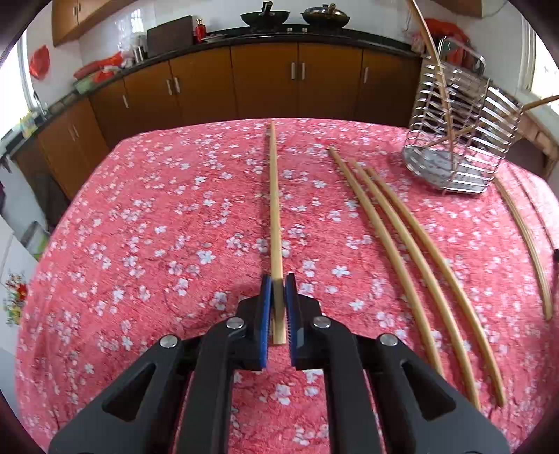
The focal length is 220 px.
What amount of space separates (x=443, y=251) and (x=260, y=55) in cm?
125.9

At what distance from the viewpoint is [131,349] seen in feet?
0.32

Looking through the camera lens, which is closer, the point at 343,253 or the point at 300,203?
the point at 343,253

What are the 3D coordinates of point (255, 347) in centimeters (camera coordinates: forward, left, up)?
(6.7, 0.8, -4.2)

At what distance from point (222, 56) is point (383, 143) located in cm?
116.1

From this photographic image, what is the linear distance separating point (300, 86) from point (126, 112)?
1.19 metres

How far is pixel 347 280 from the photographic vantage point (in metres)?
0.13

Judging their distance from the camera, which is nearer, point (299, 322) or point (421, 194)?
point (299, 322)

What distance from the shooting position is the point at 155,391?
0.131 feet

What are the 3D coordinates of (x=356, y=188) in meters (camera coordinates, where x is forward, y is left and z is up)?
(0.181, -0.068, 0.034)

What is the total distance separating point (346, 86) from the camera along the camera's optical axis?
3.433ft

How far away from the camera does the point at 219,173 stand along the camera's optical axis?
0.20 metres

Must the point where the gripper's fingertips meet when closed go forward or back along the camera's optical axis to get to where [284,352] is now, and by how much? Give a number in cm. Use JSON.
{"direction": "back", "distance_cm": 2.7}

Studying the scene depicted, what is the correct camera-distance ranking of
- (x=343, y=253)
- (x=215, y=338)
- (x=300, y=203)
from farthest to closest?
1. (x=300, y=203)
2. (x=343, y=253)
3. (x=215, y=338)

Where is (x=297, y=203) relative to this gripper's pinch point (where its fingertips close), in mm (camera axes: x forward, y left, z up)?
(43, -15, 54)

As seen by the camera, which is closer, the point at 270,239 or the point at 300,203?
the point at 270,239

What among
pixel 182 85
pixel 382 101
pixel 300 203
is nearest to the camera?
pixel 300 203

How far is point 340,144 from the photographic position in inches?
9.31

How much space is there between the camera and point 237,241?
0.495ft

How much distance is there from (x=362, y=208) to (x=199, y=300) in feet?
0.47

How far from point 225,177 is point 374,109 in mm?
1363

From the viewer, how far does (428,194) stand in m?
0.18

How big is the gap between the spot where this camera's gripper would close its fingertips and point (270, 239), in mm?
34

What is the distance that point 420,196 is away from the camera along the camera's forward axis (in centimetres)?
17.9

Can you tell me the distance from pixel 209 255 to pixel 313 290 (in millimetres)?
74

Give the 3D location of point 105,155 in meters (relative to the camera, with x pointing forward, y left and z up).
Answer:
(1.244, 1.397, 0.573)

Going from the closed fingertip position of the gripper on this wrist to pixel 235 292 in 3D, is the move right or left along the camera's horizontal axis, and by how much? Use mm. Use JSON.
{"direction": "left", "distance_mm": 27}
